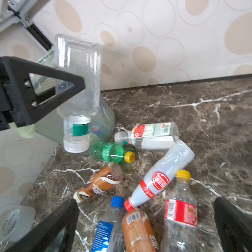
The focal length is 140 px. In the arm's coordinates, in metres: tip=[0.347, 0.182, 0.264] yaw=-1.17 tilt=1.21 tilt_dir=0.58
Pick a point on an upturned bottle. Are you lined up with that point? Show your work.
Upturned bottle: pixel (89, 71)
Where the gripper would land if lowered straight down: (203, 237)
Offset right in the picture ≈ -0.072 m
Offset up in the picture ≈ 0.158 m
Picture right, in the arm's axes = (cos(yaw), sin(yaw)) = (cos(-1.17), sin(-1.17)) = (0.390, -0.921)
Picture up, in the arm's axes = (-sin(yaw), cos(yaw)) = (0.921, 0.390)
Move = offset right · picture right + offset up · picture up = -0.072 · (0.390, -0.921) + 0.158 · (0.921, 0.390) = (0.117, 0.128) m
New position = tip + move = (0.347, 0.182) + (0.117, 0.128) = (0.464, 0.310) m
Length of the move = √(0.117² + 0.128²) = 0.173 m
Lined up (within 0.02 m)? 0.173 ≥ 0.02, so no
